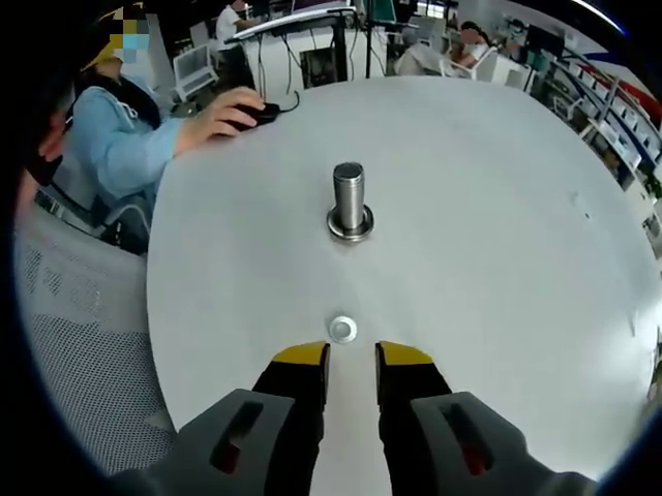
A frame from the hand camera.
Operator: Measure the straight-line distance from the washer @ (341, 330) to the point at (450, 161).
Robot: About 223 mm.
Operator: If I'm looking through this camera, how far away is the washer @ (341, 330)?
Robot: About 146 mm.
Operator: Find the distance between the threaded stud @ (350, 200) and the camera.
Robot: About 139 mm.
Operator: Is the white table @ (498, 268) in front of the point at (286, 105), as seen from the camera? Reply YES or NO.
Robot: YES.
Operator: Camera distance of the point at (278, 242)?
Robot: About 183 mm.
Operator: Find the depth of the point at (462, 159).
Robot: About 233 mm.
